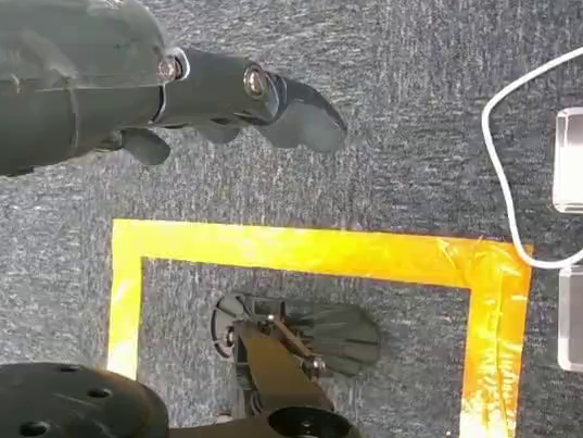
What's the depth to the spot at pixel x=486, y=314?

47.8 centimeters

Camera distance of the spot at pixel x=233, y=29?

56.8 centimeters

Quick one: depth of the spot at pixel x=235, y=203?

56.8 centimeters

